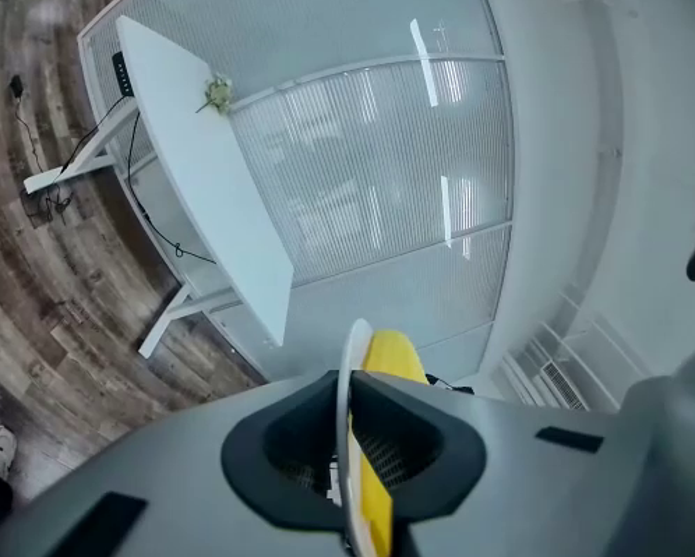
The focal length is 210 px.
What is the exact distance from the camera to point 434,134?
3.261 feet

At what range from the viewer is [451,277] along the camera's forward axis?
5.179ft

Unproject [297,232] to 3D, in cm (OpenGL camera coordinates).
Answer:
(-29.5, 27.4, -121.8)

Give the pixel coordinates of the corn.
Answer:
[370,501]

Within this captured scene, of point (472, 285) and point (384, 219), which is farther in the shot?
point (472, 285)

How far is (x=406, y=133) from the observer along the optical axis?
97.8 cm

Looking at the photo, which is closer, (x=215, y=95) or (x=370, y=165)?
(x=215, y=95)

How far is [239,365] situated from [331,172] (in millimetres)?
1719

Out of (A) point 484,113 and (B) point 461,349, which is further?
(B) point 461,349

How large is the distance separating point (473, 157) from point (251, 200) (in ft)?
4.312

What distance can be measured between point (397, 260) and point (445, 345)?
4.345 ft

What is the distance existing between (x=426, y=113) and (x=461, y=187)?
0.509m

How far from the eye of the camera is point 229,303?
145.3cm

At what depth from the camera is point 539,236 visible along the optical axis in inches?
57.68

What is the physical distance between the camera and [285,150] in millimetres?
953

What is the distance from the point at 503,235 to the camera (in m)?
1.429

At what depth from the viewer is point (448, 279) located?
5.226 ft

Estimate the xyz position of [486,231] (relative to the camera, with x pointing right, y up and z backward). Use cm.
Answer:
(103.6, 35.0, -138.4)
